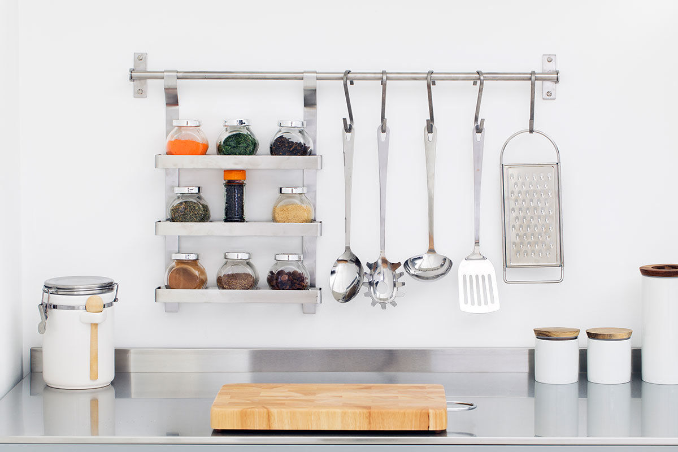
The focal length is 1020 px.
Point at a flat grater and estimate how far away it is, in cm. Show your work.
Pixel: (531, 214)
Endpoints: (529, 130), (534, 282)
Size in pixels = sqrt((534 - 529)**2 + (282 - 130)**2) = 152 px
Actual size ~ 26.4 cm
Distance = focal length * actual size / size in pixels = 1020 * 26.4 / 152 = 177.2 cm
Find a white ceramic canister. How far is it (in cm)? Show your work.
Pixel: (77, 332)
Endpoints: (77, 276), (77, 387)
Size in pixels = 387 - 276 = 111 px
Actual size ~ 18.0 cm
Distance = focal length * actual size / size in pixels = 1020 * 18.0 / 111 = 165.4 cm
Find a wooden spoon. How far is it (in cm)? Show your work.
Pixel: (94, 335)
Endpoints: (92, 379), (94, 295)
Size in pixels = sqrt((94 - 92)**2 + (379 - 295)**2) = 84 px
Actual size ~ 13.7 cm
Distance = focal length * actual size / size in pixels = 1020 * 13.7 / 84 = 166.4 cm
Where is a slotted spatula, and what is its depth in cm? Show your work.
Pixel: (475, 262)
Endpoints: (478, 312), (481, 122)
Size in pixels = sqrt((481 - 478)**2 + (312 - 122)**2) = 190 px
Actual size ~ 33.0 cm
Distance = focal length * actual size / size in pixels = 1020 * 33.0 / 190 = 177.2 cm
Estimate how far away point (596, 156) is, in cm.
180.9
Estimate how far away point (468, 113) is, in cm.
180.8
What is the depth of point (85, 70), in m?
1.791
